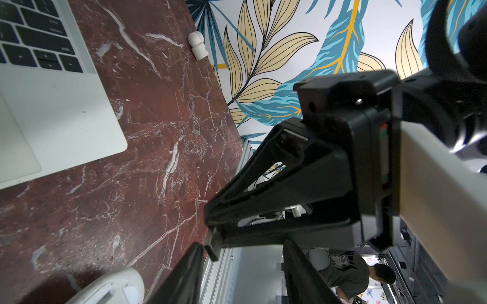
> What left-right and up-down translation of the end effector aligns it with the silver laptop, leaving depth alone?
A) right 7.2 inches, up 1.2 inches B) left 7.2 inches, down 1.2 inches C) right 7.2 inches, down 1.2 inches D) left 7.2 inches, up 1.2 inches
D
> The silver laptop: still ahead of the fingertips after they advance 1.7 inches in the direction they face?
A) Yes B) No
A
